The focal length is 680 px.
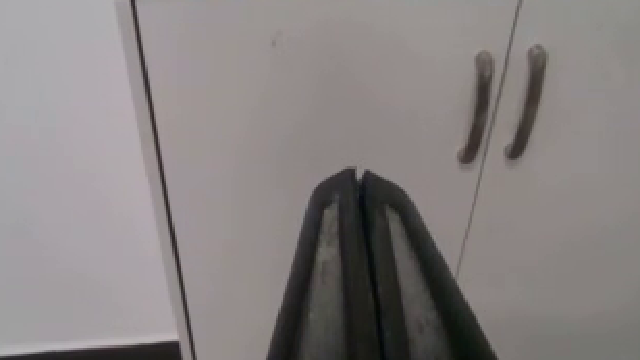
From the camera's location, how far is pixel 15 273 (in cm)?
98.9

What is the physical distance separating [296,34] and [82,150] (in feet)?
1.643

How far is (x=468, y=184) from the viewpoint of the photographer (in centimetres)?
58.7

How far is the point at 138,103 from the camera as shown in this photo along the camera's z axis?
47.0 centimetres

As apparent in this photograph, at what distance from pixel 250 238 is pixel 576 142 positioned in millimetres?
284

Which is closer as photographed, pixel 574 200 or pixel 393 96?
pixel 393 96

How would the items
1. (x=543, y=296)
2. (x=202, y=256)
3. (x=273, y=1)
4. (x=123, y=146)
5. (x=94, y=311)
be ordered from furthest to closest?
(x=94, y=311)
(x=123, y=146)
(x=543, y=296)
(x=202, y=256)
(x=273, y=1)

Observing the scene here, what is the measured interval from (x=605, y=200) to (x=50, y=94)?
620 mm

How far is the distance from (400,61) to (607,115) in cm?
19.1

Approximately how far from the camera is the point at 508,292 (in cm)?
69.6

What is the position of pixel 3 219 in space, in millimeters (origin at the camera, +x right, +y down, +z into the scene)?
(-434, 54, 922)

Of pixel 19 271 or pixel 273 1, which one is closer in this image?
pixel 273 1

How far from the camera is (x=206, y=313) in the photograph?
63.5 cm

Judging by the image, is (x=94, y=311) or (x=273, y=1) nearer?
(x=273, y=1)

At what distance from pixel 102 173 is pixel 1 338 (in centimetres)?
39.0

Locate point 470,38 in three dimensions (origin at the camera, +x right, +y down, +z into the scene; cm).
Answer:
(10.6, -10.0, 49.4)

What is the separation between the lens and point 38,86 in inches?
31.65

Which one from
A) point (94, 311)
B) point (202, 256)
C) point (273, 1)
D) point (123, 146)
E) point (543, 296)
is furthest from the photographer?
point (94, 311)

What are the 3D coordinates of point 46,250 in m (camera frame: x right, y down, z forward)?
(-0.394, 0.102, 0.970)

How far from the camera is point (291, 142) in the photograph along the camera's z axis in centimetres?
52.3

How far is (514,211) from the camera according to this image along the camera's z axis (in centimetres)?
61.8

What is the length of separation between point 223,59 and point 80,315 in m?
0.739

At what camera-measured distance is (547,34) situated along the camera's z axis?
503mm
